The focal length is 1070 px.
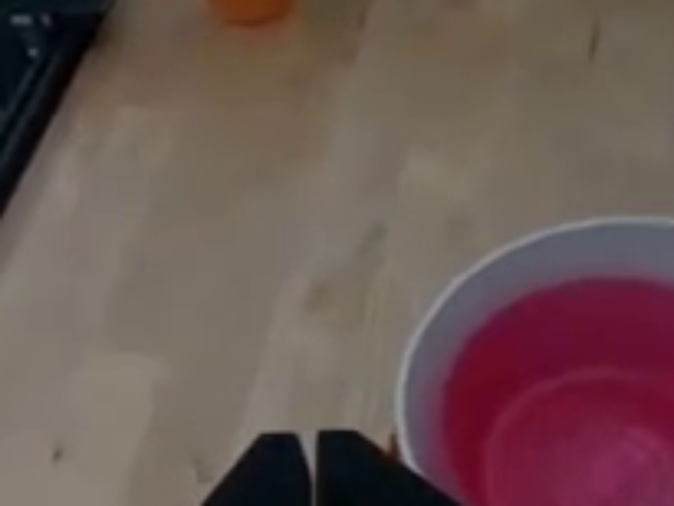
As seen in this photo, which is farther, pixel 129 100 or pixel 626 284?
pixel 129 100

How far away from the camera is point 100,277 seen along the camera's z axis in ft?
1.834

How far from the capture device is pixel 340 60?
648 millimetres

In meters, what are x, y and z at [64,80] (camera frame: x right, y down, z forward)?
(-0.173, -0.109, 0.659)

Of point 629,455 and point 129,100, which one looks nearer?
point 629,455

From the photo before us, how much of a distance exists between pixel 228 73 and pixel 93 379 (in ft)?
0.735

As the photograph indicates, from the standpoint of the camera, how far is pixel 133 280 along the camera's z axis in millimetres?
555

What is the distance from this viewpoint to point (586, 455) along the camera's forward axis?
420 millimetres

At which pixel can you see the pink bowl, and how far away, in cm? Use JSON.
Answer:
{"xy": [642, 435], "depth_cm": 42.3}

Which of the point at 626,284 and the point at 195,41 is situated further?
the point at 195,41

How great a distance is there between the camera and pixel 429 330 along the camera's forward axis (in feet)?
1.288

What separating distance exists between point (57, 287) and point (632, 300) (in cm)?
29.6

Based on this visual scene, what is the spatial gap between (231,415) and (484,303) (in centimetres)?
15.0

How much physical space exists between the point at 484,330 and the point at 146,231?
234mm

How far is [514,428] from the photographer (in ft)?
1.393

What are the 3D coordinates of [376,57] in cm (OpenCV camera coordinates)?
(2.1, -11.6, 64.6)

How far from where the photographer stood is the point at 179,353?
52.4 centimetres

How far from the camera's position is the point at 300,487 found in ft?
0.286
